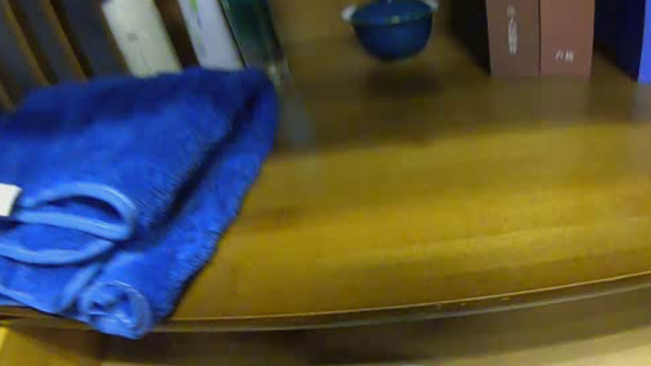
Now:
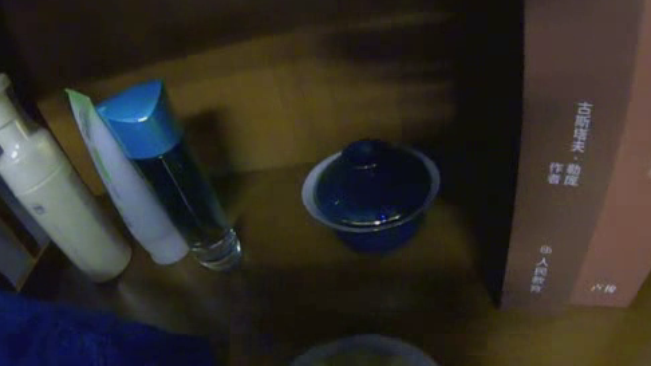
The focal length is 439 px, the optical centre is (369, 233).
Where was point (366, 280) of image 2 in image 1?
[390, 74]
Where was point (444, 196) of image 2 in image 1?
[445, 27]
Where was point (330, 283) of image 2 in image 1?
[362, 79]
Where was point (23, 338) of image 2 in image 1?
[120, 87]
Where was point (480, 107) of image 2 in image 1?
out of view
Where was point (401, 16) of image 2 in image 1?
out of view
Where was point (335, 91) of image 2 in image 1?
out of view
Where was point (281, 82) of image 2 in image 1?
out of view
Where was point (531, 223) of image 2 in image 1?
out of view
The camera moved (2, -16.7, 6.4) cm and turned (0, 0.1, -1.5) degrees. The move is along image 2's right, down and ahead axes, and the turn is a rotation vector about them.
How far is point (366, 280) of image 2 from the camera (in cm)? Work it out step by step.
Match in image 1: (390, 74)
Lens distortion: too large to triangulate
Depth by eye ≈ 24.7 cm
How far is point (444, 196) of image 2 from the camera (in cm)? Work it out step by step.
Match in image 1: (445, 27)
Lens distortion: too large to triangulate
Depth by eye ≈ 28.8 cm
